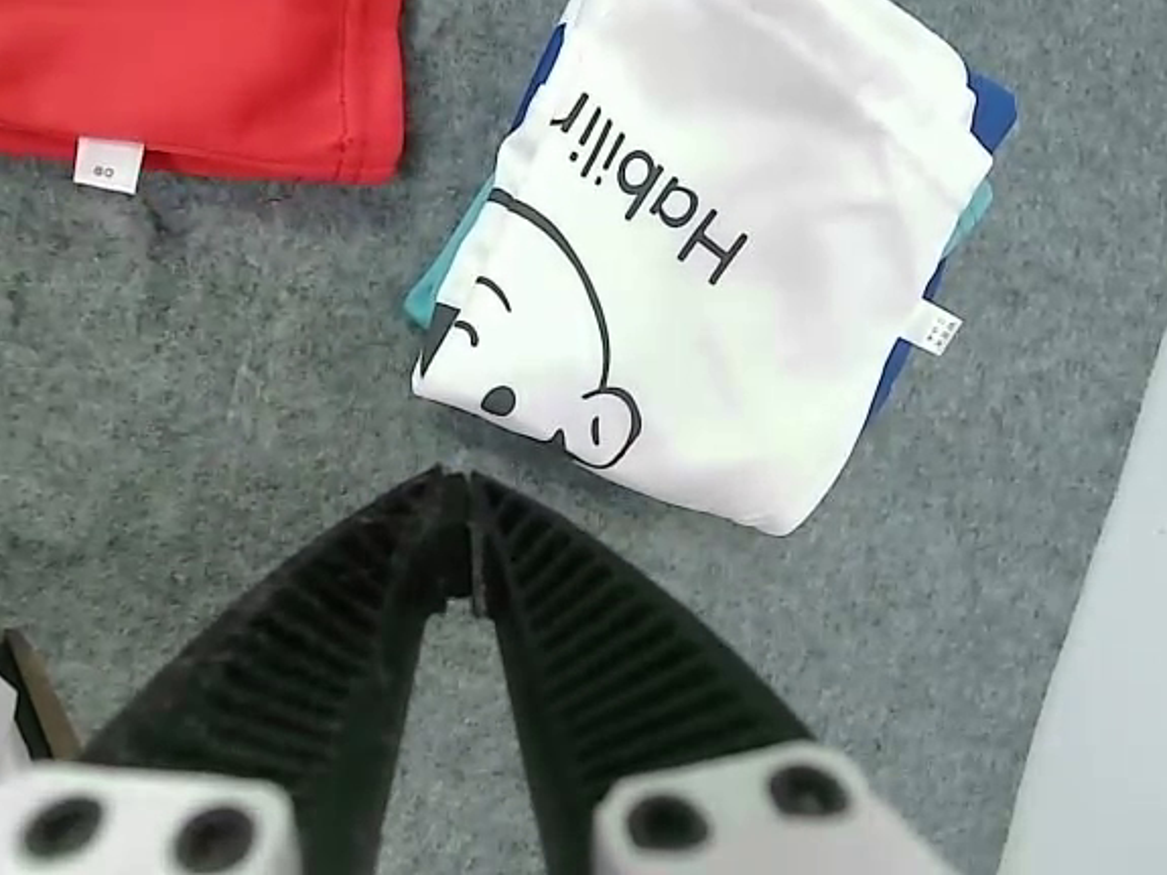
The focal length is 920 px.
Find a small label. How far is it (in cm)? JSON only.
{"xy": [108, 165], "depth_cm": 24.1}
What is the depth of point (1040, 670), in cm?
45.6
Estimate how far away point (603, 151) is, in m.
0.265
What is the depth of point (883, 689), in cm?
41.4
